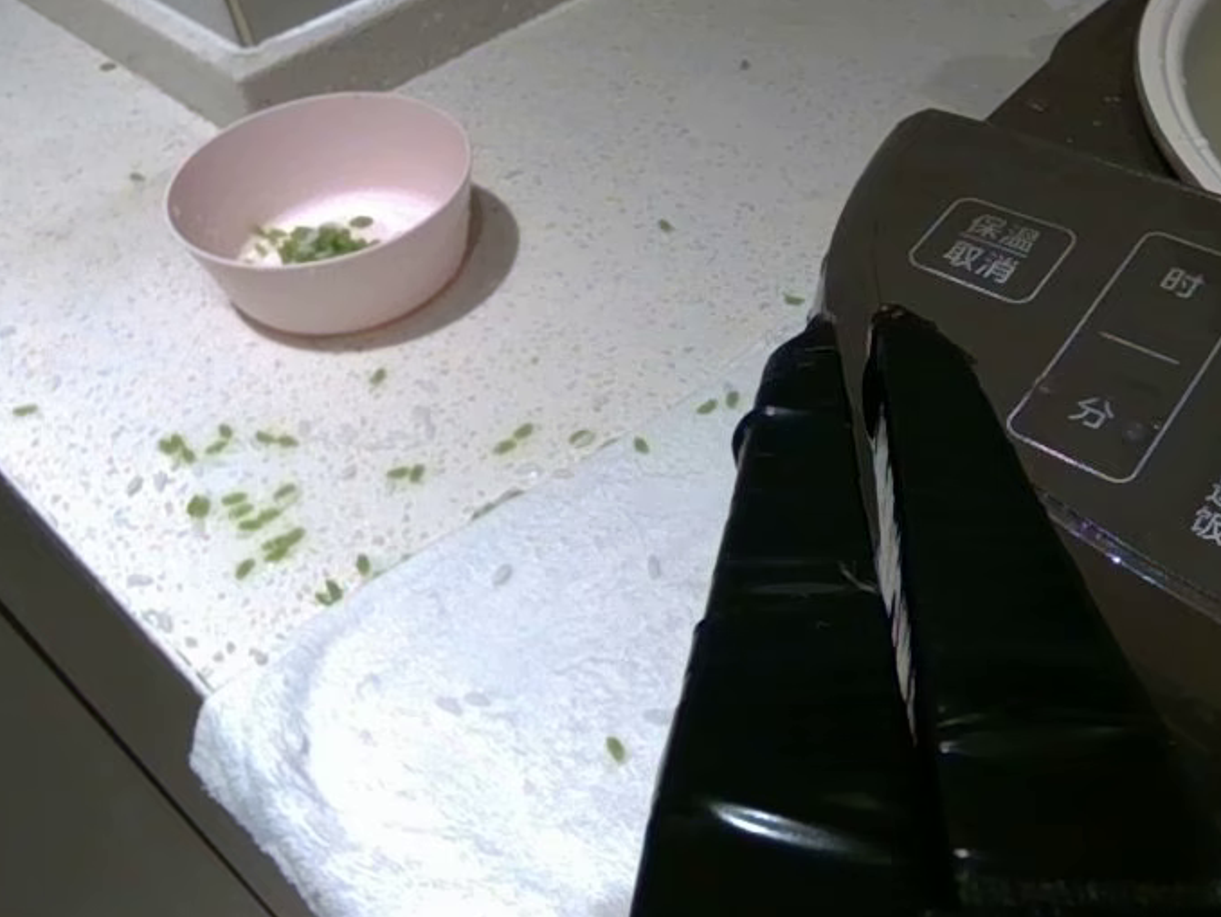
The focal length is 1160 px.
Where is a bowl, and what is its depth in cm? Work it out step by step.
Position in the image: (321, 211)
Opposite edges: (175, 233), (472, 200)
Apparent size = sqrt((472 - 175)^2 + (233 - 200)^2) = 299 px
True size: about 11.8 cm
Distance from the camera = focal length * true size / apparent size = 1160 * 11.8 / 299 = 45.8 cm
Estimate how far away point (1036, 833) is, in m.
0.07
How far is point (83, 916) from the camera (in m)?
0.74
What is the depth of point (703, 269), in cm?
48.0
